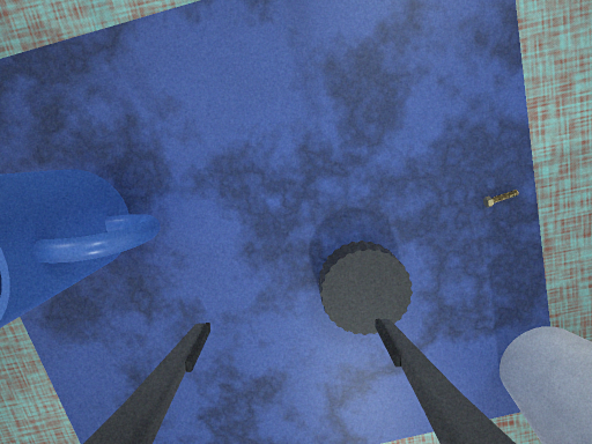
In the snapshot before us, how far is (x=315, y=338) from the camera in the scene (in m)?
0.23

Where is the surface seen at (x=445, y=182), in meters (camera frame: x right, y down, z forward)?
(0.095, -0.025, 0.208)

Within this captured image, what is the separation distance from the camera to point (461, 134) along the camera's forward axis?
20.2 centimetres

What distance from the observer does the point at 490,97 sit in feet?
0.65

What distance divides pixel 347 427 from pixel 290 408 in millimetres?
46

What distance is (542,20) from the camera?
19.0 cm

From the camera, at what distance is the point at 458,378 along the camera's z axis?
0.778 feet

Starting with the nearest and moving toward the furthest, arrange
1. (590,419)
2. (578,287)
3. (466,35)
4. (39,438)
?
(590,419)
(466,35)
(578,287)
(39,438)

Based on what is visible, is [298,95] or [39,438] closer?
[298,95]

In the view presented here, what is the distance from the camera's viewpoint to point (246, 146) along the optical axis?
202 millimetres

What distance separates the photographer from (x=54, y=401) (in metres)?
0.24

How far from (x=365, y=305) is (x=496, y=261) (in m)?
0.10

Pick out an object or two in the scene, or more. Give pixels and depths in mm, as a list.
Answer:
- mug [57,216]: 150 mm
- bolt [498,198]: 205 mm
- cap [363,287]: 201 mm

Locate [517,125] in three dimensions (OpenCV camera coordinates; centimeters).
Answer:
(13.7, -6.0, 20.1)

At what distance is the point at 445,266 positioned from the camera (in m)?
0.22

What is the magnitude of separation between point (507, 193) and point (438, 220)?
44mm

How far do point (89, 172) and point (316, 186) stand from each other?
14.2cm

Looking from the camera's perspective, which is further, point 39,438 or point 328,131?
point 39,438
